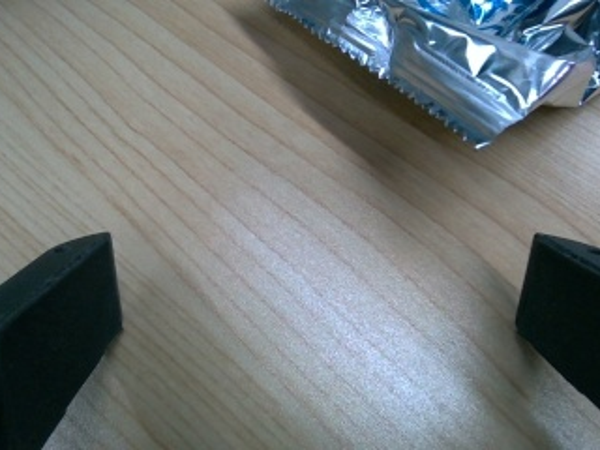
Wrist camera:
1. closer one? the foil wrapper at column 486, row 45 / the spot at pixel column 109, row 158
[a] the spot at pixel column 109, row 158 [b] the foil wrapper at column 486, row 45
[b]
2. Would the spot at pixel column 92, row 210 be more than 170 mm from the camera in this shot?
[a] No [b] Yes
[a]
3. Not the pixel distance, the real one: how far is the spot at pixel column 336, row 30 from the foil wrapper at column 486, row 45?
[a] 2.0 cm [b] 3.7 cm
[b]
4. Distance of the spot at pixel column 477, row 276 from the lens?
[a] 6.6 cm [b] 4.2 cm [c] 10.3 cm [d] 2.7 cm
[c]
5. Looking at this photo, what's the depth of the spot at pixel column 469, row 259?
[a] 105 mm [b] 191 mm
[a]
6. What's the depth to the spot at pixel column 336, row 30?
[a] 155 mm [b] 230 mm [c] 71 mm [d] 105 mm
[d]
